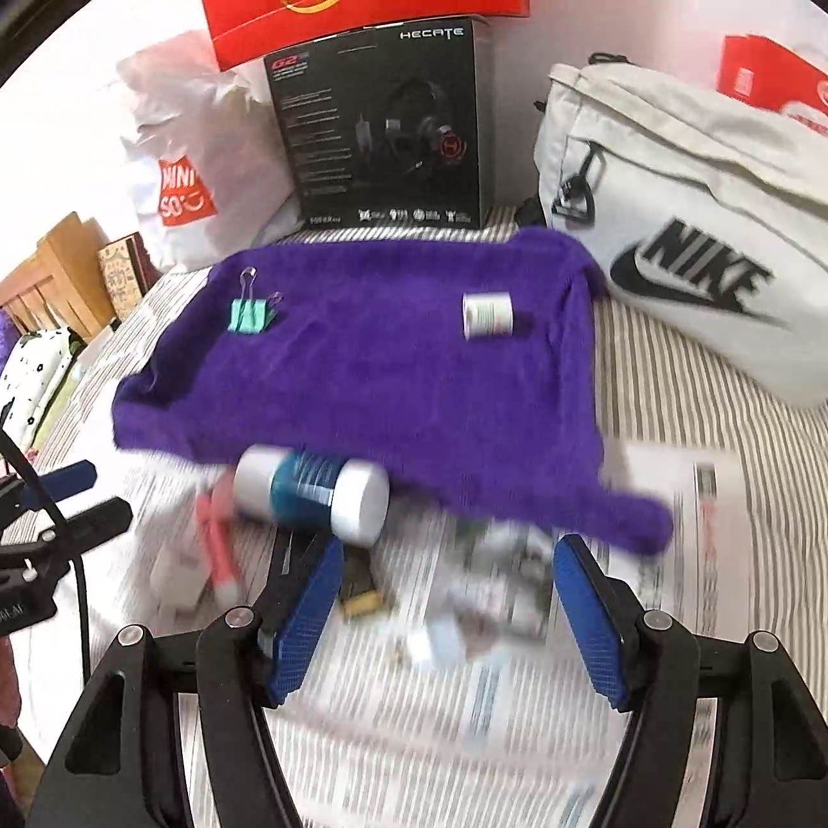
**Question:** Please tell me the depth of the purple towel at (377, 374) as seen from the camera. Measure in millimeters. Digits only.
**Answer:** 263

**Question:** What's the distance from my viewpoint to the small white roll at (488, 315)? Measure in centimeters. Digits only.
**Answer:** 25.4

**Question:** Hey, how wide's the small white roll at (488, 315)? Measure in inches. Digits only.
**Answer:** 1.3

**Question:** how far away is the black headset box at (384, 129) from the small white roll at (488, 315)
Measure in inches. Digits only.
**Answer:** 9.3

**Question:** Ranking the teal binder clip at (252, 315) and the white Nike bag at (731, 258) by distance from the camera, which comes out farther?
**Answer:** teal binder clip

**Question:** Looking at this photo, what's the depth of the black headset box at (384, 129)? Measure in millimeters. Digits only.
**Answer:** 292

